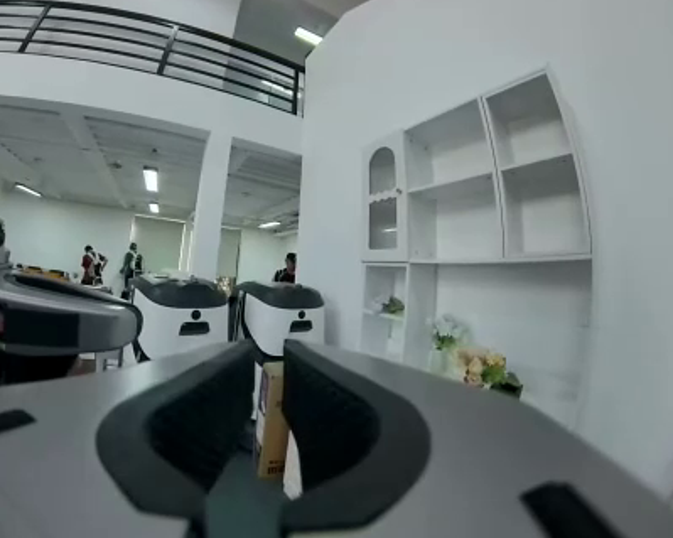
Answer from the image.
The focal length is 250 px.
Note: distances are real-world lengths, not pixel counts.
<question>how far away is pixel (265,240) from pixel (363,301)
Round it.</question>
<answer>15 ft</answer>
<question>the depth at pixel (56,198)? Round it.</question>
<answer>12 ft</answer>
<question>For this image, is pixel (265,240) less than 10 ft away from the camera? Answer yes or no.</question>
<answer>No</answer>
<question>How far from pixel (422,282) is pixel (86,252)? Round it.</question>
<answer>21 ft</answer>
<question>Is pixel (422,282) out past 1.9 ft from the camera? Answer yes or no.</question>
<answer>Yes</answer>
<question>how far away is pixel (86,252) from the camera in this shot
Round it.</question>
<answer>13 ft</answer>
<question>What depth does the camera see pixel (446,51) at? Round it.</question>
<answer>4 ft</answer>
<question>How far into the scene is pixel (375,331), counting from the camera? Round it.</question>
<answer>5 ft</answer>
